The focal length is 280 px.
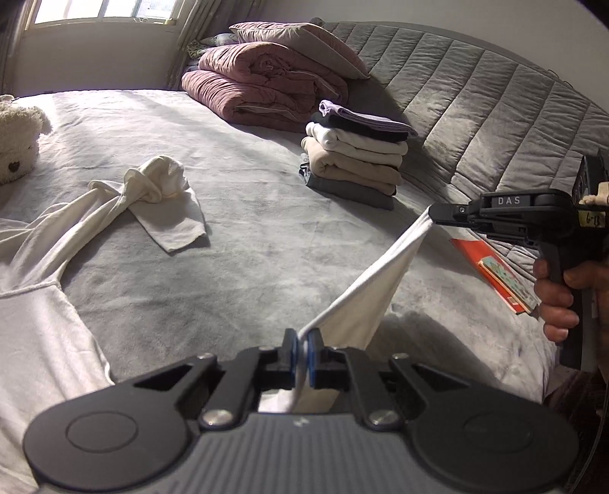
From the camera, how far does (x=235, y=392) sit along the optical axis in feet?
0.229

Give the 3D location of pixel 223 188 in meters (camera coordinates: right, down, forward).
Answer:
(-0.113, -0.118, 0.401)

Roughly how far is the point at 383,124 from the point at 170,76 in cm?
199.8

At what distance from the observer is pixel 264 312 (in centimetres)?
23.7

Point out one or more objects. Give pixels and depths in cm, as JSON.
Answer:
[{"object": "red packet", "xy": [472, 250], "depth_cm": 56.3}, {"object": "quilted headboard", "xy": [476, 114], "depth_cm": 66.2}, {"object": "grey bed", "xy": [247, 236], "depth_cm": 32.5}, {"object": "rolled pink quilt", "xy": [267, 87], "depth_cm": 80.2}]

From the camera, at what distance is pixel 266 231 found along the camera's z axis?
0.350 m

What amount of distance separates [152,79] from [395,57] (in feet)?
6.036

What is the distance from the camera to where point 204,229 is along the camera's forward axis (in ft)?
0.948

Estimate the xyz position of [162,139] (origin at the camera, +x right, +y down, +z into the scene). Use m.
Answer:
(-0.286, -0.268, 0.500)

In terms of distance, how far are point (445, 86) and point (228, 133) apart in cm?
73.6

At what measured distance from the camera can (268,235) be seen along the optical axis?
0.343 m

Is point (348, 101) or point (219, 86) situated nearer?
point (219, 86)

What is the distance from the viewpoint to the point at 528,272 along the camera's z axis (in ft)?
1.800

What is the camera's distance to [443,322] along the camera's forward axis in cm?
31.7

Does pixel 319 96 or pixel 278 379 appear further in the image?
pixel 319 96

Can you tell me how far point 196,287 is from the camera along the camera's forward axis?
0.231 metres

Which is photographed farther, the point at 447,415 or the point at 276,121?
the point at 276,121

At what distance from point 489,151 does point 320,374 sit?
849mm
